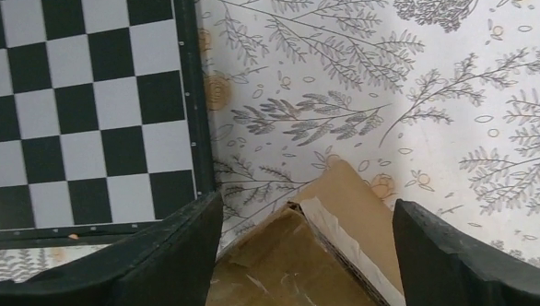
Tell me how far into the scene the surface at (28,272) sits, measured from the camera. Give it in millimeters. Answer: approx. 371 mm
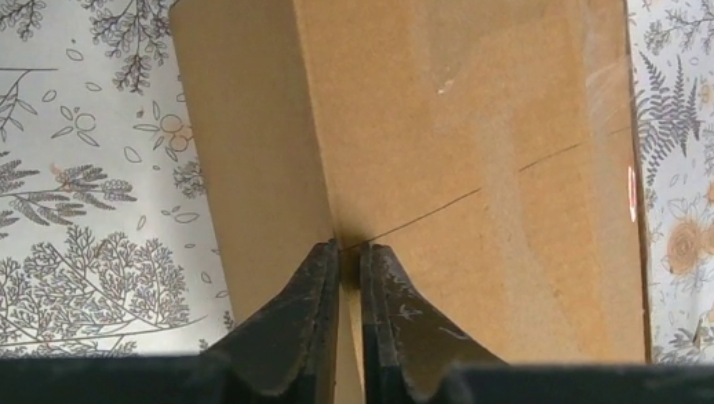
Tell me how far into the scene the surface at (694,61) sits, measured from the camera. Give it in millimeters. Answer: approx. 444 mm
